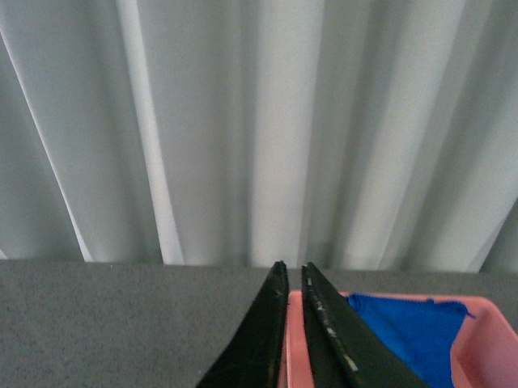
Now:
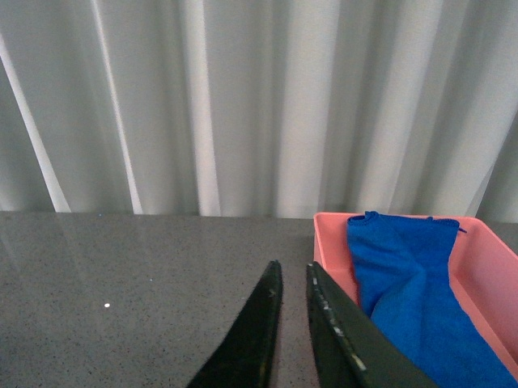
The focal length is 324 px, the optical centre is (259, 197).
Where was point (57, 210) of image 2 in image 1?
out of view
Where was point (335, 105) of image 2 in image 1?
[318, 144]
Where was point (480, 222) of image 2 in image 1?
[492, 305]
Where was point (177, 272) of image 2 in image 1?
[120, 353]
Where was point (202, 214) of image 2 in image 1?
[163, 261]
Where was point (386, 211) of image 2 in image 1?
[377, 263]
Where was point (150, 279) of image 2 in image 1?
[84, 365]
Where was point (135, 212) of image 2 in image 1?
[84, 258]
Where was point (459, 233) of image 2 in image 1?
[466, 318]
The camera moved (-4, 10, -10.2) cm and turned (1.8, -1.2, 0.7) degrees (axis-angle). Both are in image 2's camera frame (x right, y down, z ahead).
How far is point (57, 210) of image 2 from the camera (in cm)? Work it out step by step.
Same point in image 1: out of view, so can't triangulate
Estimated depth: about 67.2 cm
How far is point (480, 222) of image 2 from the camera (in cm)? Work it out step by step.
Same point in image 1: (492, 305)
Lens distortion: small
Corrected for the turn = (492, 305) rotated by (-1.8, 1.2, -0.7) degrees = (507, 315)
Disparity in y = 315 - 222 = 93 px
Pixels from centre = 315 - 197 = 118 px
Depth = (focal length * move down - pixels from centre * move ahead) / disparity = (324 * 10 - 118 * (-10.2)) / 93 = (3240 - (-1203.6)) / 93 = 4443.6 / 93 = 47.8 cm
